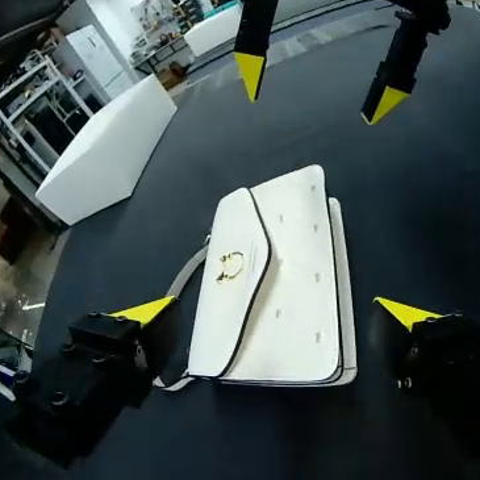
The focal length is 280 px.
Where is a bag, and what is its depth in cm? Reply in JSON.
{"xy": [275, 274], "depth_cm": 22.1}
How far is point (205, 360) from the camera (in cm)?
19.1
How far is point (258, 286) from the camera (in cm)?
20.9
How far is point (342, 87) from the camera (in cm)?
47.3
